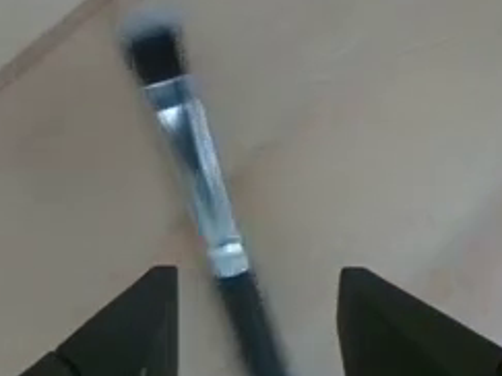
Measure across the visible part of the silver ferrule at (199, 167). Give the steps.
True size ≈ 4.1 cm
Endpoints: (166, 81), (240, 272)
Apparent size = √((240 − 166)² + (272 − 81)²) = 205 px
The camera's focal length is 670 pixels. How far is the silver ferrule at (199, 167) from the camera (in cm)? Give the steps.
Depth = focal length × true size / apparent size = 670 × 4.1 / 205 = 13.4 cm
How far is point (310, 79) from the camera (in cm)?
13.3
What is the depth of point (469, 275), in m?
0.15
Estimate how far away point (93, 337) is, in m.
0.08
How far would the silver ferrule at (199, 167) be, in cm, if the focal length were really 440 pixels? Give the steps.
Depth = focal length × true size / apparent size = 440 × 4.1 / 205 = 8.8 cm
